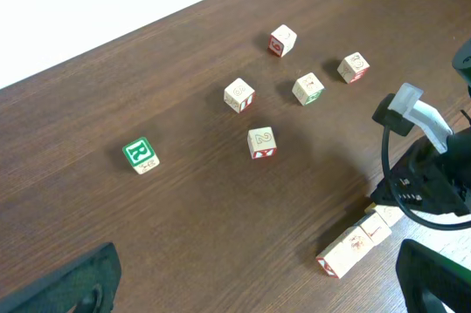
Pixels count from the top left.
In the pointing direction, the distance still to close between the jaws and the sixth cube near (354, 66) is 14.9 in.
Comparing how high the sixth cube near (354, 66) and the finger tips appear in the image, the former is higher.
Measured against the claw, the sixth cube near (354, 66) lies right.
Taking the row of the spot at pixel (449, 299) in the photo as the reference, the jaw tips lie above it.
